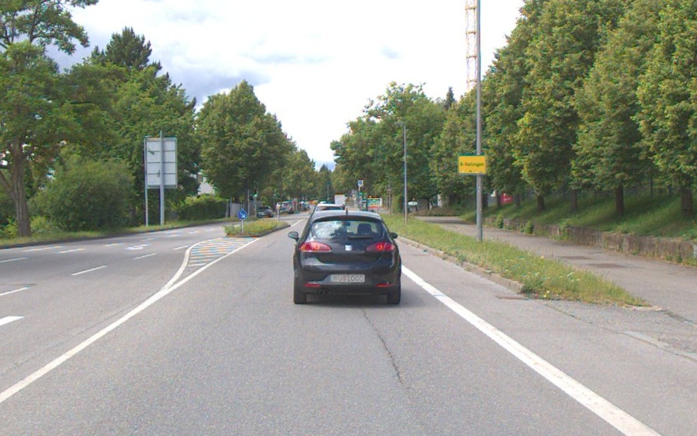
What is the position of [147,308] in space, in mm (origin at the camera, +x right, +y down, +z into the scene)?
(-3063, 1305, 15436)

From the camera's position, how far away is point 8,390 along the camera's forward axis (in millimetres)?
8485

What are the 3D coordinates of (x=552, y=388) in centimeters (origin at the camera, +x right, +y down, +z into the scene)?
(177, 141, 886)

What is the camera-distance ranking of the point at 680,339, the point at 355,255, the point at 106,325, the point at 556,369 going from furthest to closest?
1. the point at 355,255
2. the point at 106,325
3. the point at 680,339
4. the point at 556,369

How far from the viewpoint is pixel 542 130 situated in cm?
4350

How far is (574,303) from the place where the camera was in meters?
17.5

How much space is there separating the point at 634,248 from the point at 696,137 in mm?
11591

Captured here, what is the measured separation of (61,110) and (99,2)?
20.5 ft

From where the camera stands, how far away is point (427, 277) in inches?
870

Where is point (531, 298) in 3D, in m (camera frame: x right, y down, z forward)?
(3.18, 1.33, 17.77)

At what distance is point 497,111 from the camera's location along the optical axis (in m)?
53.7

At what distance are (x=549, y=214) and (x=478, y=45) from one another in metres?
27.2

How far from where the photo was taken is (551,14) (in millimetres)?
45611

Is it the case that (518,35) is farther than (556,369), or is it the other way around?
(518,35)

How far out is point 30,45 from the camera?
40291 millimetres

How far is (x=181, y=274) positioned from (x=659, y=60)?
14983 millimetres

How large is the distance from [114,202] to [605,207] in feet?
85.2

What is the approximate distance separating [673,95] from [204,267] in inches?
518

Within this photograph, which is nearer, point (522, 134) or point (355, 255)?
point (355, 255)

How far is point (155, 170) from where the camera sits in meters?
74.3

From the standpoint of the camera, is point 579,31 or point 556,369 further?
point 579,31

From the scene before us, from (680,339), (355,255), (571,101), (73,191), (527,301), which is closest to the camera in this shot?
(680,339)

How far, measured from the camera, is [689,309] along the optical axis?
1774cm
